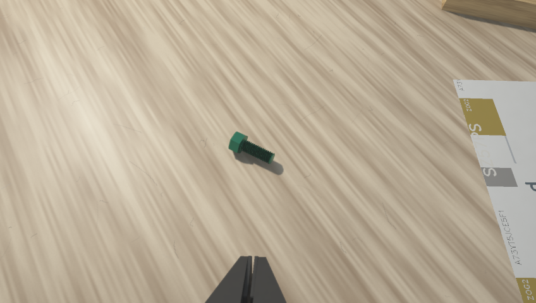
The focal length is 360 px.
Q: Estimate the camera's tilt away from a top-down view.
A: Around 30 deg.
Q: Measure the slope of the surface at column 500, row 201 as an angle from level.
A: Around 0 deg.
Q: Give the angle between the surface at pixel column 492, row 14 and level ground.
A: Around 90 deg.
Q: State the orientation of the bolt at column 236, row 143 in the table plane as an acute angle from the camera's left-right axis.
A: Around 28 deg.
